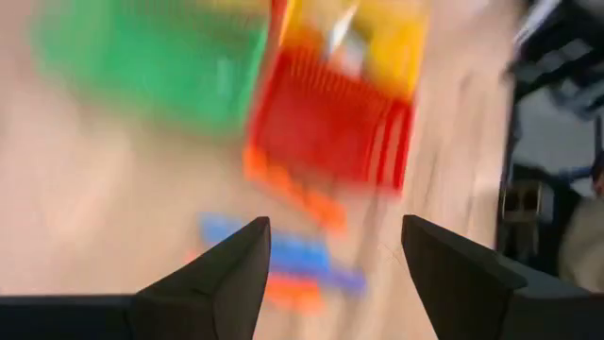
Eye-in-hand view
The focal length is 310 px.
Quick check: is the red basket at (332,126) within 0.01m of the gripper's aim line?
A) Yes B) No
B) No

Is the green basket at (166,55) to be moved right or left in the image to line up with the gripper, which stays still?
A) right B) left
A) right

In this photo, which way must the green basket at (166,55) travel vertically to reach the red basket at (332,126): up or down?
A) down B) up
A) down

